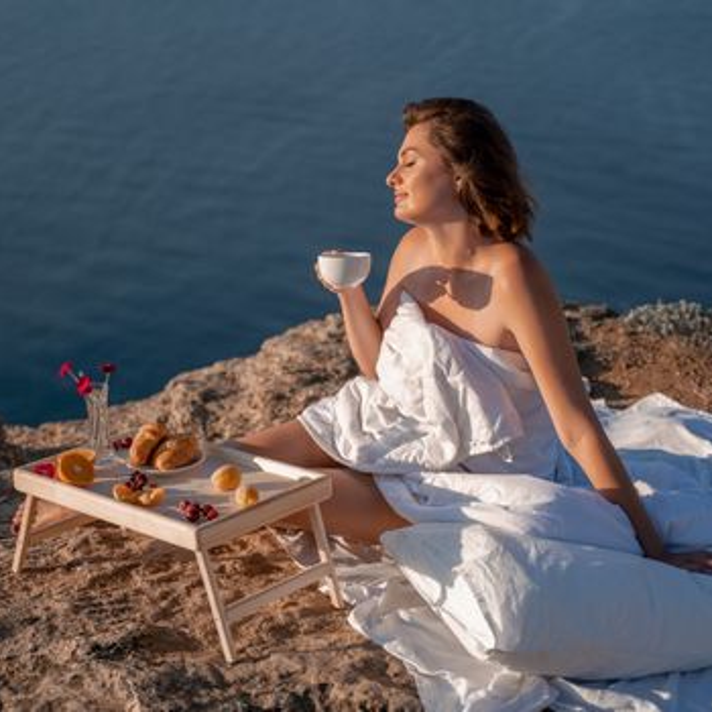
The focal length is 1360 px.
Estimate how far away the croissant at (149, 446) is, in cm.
321.9
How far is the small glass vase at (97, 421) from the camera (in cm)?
332.2
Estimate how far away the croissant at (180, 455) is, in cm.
321.1
